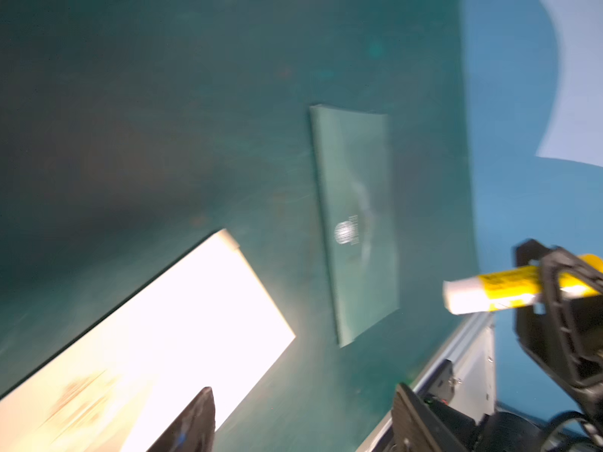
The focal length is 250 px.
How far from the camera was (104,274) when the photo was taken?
0.143m

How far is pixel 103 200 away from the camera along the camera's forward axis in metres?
0.143

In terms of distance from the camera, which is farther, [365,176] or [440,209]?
[440,209]

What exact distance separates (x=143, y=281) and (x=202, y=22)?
16.0 centimetres

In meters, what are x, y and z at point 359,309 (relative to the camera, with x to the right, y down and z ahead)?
(0.063, 0.086, 0.272)

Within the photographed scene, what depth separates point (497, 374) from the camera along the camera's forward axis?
569 mm

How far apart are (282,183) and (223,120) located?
60 mm

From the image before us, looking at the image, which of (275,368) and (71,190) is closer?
(71,190)

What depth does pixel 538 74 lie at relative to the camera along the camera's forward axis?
0.366 m

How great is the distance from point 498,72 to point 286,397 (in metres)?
0.503

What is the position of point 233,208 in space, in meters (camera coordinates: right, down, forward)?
(-0.050, -0.011, 0.186)

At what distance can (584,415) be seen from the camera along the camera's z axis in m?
0.160

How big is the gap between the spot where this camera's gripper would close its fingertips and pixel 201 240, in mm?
117

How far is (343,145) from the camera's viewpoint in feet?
0.823

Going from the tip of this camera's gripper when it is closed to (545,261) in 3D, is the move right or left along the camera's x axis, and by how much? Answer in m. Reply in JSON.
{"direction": "right", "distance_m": 0.163}

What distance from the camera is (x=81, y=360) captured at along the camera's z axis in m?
0.137

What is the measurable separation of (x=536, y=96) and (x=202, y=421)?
20.94 inches

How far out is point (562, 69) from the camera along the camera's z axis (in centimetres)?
35.2

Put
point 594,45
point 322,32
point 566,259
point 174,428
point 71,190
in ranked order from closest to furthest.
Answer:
point 174,428
point 71,190
point 566,259
point 322,32
point 594,45

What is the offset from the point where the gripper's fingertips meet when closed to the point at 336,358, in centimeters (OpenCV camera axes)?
(3.4, 7.3, 16.3)

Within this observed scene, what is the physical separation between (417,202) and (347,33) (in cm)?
20.0

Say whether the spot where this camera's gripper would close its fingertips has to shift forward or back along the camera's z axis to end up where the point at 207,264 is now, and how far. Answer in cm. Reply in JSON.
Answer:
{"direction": "forward", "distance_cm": 8.4}

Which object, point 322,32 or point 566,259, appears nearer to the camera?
point 566,259

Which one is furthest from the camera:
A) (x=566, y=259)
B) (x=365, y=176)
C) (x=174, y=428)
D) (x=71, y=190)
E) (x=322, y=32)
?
(x=365, y=176)

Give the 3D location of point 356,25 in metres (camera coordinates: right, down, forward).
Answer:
(0.053, -0.182, 0.256)

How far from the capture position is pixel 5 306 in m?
0.121

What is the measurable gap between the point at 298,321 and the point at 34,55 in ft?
0.733
